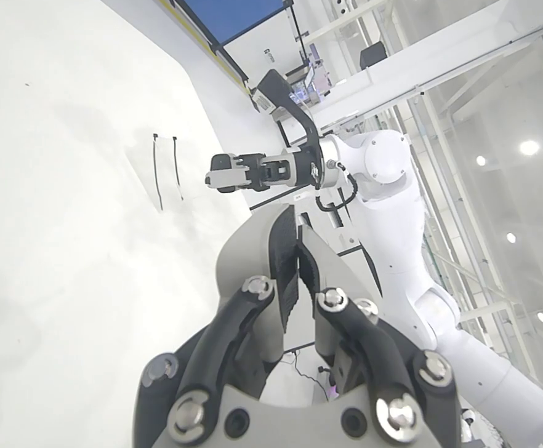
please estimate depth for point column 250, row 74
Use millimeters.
2550mm
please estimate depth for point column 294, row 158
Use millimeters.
359mm
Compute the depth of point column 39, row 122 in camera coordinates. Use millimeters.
269mm
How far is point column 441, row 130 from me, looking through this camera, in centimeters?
372.5cm
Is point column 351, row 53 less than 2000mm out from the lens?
no
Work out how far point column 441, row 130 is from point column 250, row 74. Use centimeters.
291.9cm
